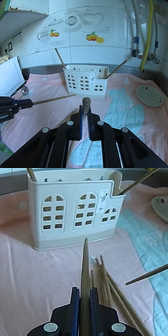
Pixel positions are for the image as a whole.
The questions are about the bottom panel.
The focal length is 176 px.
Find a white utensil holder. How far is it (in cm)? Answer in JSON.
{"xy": [75, 212], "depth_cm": 31.6}
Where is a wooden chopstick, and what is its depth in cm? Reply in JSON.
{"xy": [85, 263], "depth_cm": 15.8}
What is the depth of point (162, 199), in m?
0.577
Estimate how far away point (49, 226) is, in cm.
32.0
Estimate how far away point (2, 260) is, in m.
0.311
